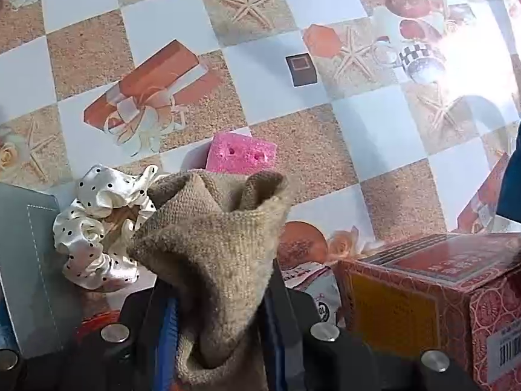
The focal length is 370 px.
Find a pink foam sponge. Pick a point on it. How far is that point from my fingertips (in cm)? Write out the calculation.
Where the fingertips would meet: at (216, 265), depth: about 13.1 cm
Pink foam sponge: at (234, 152), depth: about 24.1 cm
Ahead = object depth - fingertip depth = 24.1 - 13.1 = 11.0 cm
Right of the fingertips: about 1.2 cm
Down from the fingertips: about -4.5 cm
Straight-line distance = sqrt(ahead^2 + right^2 + down^2) = sqrt(11.0^2 + 1.2^2 + (-4.5)^2) = 11.9 cm
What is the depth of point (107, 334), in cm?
7.7
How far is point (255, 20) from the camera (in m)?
0.276
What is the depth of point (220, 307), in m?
0.088
